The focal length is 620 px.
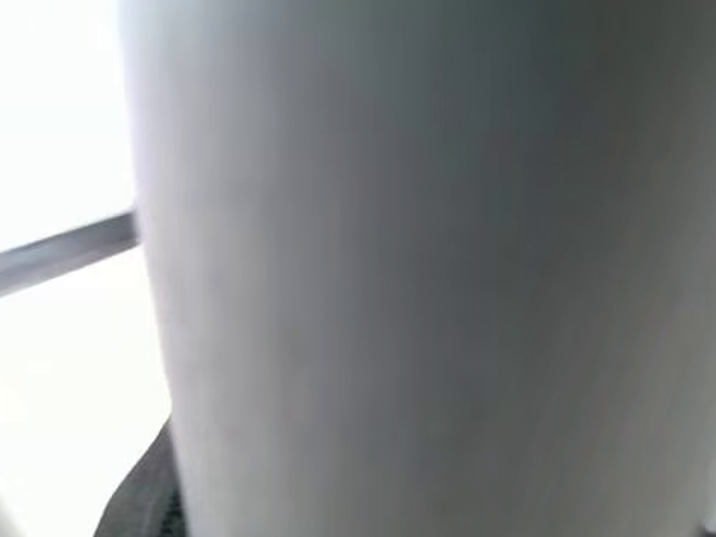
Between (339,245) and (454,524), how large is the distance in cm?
2.8

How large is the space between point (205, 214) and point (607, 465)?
43 mm

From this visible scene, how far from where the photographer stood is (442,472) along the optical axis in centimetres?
5.4

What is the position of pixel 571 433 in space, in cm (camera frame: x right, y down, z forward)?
(1.8, 1.4, 5.3)

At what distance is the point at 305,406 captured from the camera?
5.5 cm

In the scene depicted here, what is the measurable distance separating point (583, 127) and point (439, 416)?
0.083 feet

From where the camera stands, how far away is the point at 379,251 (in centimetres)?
4.9

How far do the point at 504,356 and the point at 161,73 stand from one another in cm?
3.8

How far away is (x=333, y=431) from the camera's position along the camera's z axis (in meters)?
0.06

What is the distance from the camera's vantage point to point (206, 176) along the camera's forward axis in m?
0.05

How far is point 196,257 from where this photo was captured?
2.27 inches

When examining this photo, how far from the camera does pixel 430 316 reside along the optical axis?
49mm

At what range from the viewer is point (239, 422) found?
0.06m

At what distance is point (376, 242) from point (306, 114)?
0.037 ft

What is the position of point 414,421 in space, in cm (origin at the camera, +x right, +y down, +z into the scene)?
(0.5, 1.3, 5.3)

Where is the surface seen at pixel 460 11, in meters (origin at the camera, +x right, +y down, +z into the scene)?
(0.007, -0.018, 0.043)

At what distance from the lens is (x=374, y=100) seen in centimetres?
4.6

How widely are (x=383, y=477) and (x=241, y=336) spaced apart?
18 mm
